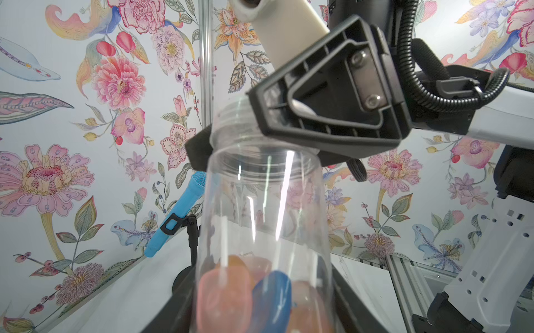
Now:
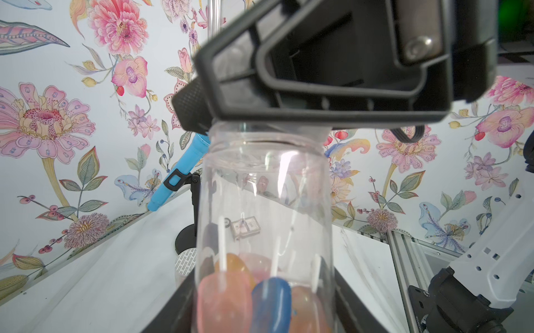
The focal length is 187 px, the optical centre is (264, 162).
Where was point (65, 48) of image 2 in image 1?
[70, 110]
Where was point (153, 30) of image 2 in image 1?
[150, 84]
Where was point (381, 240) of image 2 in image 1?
[381, 266]
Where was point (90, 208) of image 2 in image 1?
[85, 259]
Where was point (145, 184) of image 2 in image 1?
[141, 227]
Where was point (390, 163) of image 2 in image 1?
[379, 188]
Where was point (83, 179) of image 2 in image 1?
[80, 230]
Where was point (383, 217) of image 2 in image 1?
[380, 242]
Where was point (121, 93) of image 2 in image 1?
[120, 143]
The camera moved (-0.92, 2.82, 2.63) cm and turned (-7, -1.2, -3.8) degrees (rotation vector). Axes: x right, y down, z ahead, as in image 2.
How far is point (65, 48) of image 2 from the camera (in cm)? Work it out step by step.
Match in image 1: (70, 110)
Lens distortion: small, but non-square pixels can throw off triangulation
Depth ~ 36.7 cm
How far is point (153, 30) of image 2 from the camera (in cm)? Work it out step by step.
Match in image 1: (150, 84)
Lens distortion: small, but non-square pixels can throw off triangulation
Depth ~ 51.2 cm
